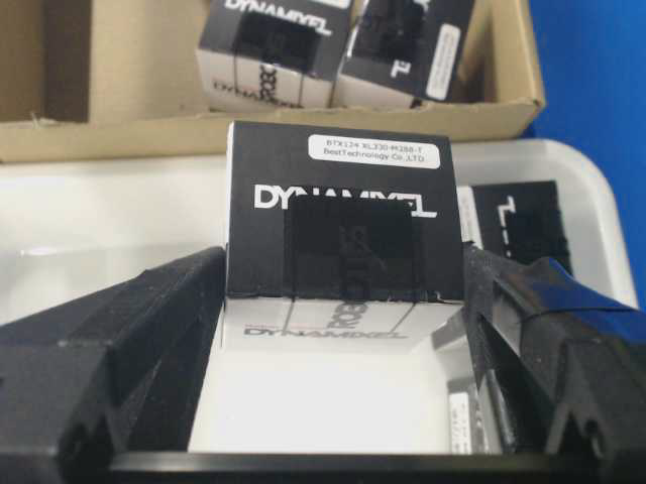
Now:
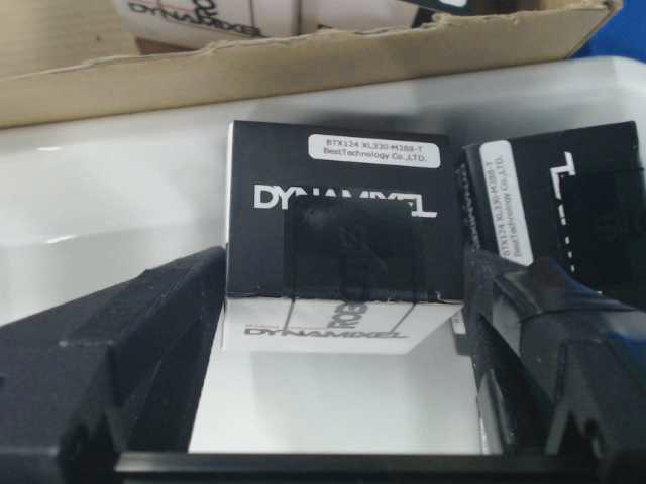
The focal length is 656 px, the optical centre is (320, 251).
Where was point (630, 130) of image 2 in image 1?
[552, 186]
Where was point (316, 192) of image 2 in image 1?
moved
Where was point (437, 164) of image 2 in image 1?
moved
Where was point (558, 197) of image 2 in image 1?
[503, 225]
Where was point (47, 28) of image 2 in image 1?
[146, 97]
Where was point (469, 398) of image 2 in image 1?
[440, 384]
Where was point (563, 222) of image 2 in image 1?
[506, 242]
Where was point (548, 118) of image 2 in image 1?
[501, 179]
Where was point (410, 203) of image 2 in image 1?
moved
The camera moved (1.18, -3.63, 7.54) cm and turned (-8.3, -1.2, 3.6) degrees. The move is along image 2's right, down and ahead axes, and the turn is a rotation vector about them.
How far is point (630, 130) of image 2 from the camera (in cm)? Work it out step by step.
Same point in image 1: (552, 186)
Lens distortion: small
Without the rotation = (552, 186) rotated by (8.3, 1.2, -3.6) degrees = (566, 72)
Shift in x = 566 - 630 = -64 px
Pixels from centre = 566 - 320 = 246 px
Depth = (focal length * move right - pixels from centre * move ahead) / shift = (656 * 1.18 - 246 * 7.54) / (-64) = (774.08 - 1854.84) / (-64) = -1080.76 / (-64) = 16.9 cm
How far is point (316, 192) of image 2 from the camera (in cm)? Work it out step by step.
Same point in image 1: it moved, so can't triangulate
Depth: about 15.2 cm
